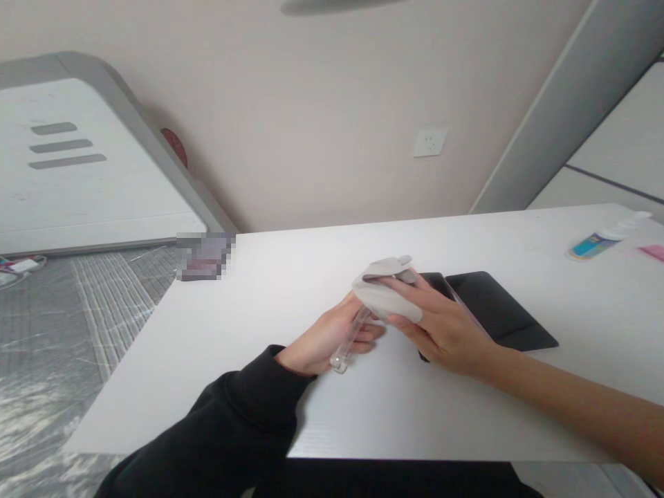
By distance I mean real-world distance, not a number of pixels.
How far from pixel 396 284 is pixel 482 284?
0.184 m

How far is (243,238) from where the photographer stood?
497 mm

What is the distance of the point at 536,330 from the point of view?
0.924 feet

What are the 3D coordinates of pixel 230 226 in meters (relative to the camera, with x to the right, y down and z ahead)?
(-0.390, -0.113, 0.827)

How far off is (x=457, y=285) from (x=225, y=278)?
399mm

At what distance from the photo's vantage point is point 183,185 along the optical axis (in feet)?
2.041

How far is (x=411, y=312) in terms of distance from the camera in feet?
0.670

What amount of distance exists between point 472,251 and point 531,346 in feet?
0.680

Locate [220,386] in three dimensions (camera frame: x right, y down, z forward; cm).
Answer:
(-11.1, 18.2, 21.0)

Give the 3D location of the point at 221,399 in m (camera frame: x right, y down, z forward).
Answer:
(-0.104, 0.189, 0.198)

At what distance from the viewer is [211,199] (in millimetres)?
721

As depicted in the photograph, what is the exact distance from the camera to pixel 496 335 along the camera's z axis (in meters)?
0.279

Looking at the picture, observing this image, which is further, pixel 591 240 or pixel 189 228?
pixel 189 228

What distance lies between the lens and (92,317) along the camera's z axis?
22.41 inches

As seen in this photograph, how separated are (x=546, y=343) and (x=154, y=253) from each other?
1013 millimetres

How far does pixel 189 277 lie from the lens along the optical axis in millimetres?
404

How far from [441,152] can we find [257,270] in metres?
0.771

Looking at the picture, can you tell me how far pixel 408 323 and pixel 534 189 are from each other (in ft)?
2.627

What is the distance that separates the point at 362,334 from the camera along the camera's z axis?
0.251 m

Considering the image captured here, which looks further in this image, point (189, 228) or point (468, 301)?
point (189, 228)
